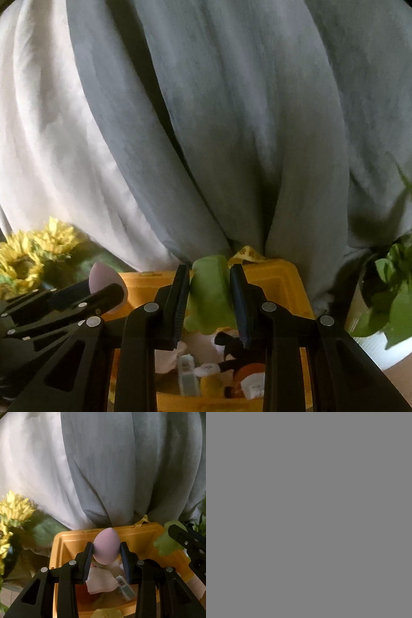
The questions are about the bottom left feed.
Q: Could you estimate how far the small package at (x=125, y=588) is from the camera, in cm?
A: 17.2cm.
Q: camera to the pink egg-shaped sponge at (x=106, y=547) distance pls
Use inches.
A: 3.9in.
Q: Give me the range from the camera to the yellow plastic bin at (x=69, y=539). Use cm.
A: 21.2cm.
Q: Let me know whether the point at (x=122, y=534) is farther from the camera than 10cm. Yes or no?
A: Yes.
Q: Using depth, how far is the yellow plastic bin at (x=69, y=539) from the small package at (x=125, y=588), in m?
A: 0.173m.
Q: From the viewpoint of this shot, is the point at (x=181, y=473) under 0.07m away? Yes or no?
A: No.
